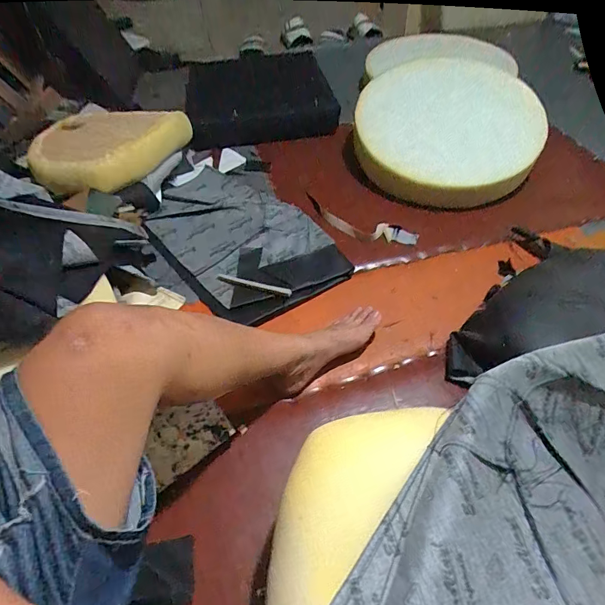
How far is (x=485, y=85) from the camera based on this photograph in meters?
1.087

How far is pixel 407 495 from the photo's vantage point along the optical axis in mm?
454

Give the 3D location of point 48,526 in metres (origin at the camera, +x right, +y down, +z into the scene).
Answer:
(-0.206, 0.182, 0.337)

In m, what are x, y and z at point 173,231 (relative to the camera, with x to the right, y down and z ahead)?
(-0.315, -0.172, 1.009)

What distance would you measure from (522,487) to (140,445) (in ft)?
1.330

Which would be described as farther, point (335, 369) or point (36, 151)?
point (36, 151)

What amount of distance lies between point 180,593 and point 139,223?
79.1 centimetres

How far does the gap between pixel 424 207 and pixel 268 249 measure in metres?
0.403

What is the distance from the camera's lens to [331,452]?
51.9 cm

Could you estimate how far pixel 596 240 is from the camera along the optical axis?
3.212ft

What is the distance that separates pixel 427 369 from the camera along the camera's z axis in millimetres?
775

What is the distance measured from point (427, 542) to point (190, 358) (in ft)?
1.013

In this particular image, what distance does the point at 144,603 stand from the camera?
0.535m

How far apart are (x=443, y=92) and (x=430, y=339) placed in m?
0.709

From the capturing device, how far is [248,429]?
716mm

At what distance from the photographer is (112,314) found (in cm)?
40.2

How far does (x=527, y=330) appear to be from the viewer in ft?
2.365

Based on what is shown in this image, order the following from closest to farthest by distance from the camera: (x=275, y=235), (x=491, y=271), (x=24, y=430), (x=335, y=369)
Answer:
(x=24, y=430)
(x=335, y=369)
(x=491, y=271)
(x=275, y=235)

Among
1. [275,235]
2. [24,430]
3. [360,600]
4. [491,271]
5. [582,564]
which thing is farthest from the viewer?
[275,235]

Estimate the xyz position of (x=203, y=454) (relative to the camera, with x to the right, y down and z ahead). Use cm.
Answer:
(-15.8, 24.2, 65.8)

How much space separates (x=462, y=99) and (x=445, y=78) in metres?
0.083

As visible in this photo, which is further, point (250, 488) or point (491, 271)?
point (491, 271)

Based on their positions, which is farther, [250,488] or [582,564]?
[250,488]
